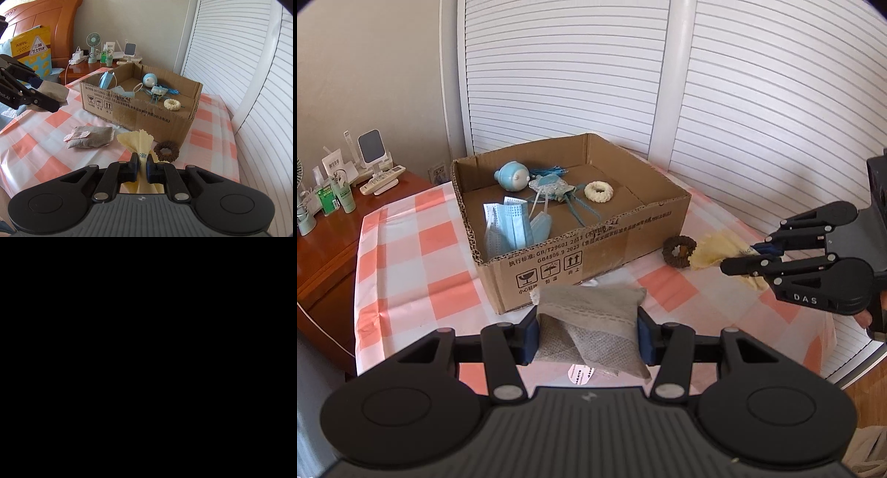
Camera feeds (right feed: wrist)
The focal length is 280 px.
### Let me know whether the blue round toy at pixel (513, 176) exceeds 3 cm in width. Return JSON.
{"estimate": true}

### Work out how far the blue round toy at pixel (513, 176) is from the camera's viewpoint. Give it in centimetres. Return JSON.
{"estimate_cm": 38.7}

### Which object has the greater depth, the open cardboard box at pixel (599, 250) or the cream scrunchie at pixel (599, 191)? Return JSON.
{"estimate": "cream scrunchie"}

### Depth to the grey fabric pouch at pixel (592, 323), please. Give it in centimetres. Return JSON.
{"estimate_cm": 12.6}

